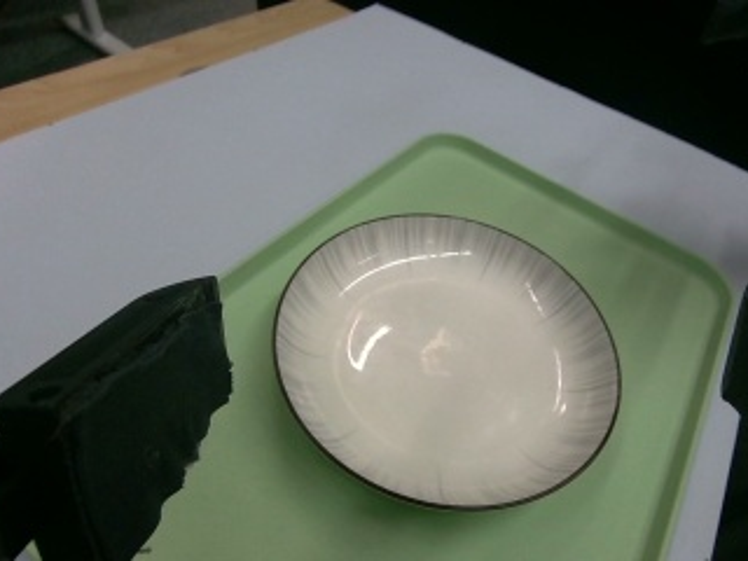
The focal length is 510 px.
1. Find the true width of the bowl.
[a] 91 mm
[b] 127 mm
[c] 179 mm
[c]
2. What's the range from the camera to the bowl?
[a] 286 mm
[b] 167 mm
[a]
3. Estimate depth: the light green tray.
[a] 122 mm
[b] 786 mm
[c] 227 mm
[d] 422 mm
[c]
